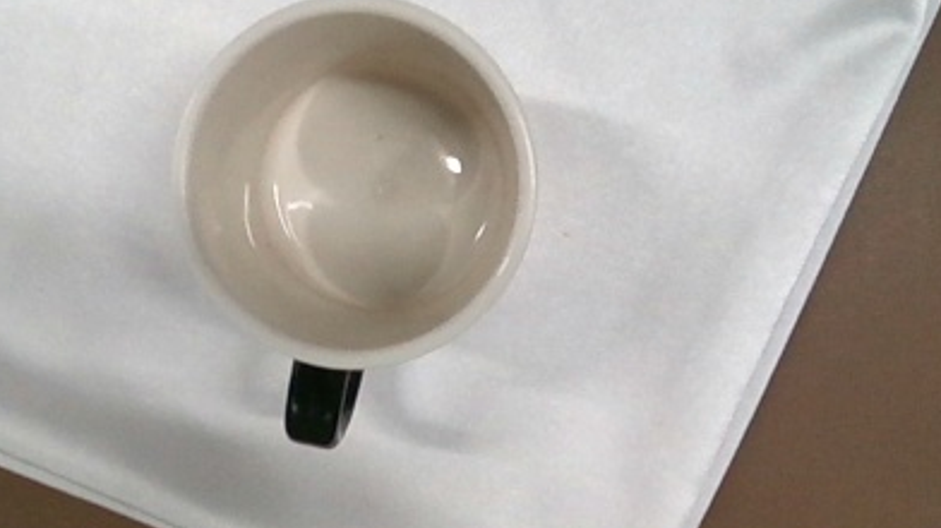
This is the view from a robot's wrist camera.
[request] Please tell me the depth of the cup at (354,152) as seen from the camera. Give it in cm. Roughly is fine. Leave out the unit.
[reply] 32
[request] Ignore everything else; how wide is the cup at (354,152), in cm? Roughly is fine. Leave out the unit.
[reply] 10
